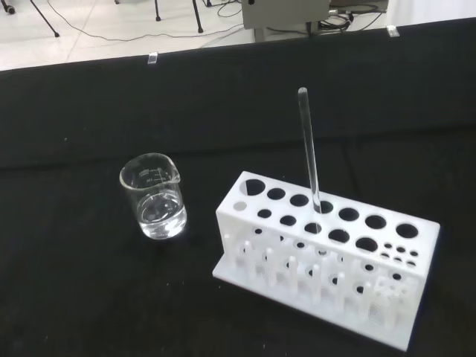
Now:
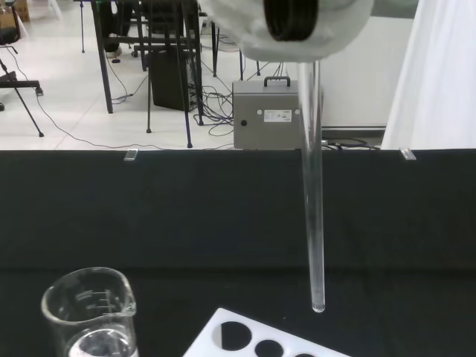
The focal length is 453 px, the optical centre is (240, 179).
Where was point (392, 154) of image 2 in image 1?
[379, 33]
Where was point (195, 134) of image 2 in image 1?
[204, 17]
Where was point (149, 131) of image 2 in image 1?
[158, 19]
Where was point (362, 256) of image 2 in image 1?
[344, 126]
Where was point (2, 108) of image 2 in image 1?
[13, 11]
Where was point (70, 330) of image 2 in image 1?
[139, 195]
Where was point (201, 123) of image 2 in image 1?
[209, 4]
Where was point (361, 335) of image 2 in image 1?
[338, 182]
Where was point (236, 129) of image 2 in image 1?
[244, 9]
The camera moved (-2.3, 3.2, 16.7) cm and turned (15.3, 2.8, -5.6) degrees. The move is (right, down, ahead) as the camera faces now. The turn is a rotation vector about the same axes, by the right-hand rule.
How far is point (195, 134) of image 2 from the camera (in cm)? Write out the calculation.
In image 1: (204, 17)
Lens distortion: small
Without the rotation = (204, 17) rotated by (-15.3, -2.8, 5.6) degrees = (194, 140)
Shift in y = 140 − 134 = 6 px, too small to triangulate
Depth by eye ≈ 279.1 cm
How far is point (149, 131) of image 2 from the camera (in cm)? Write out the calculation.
In image 1: (158, 19)
Lens distortion: small
Without the rotation = (158, 19) rotated by (-15.3, -2.8, 5.6) degrees = (150, 137)
Shift in y = 137 − 131 = 6 px, too small to triangulate
Depth by eye ≈ 281.2 cm
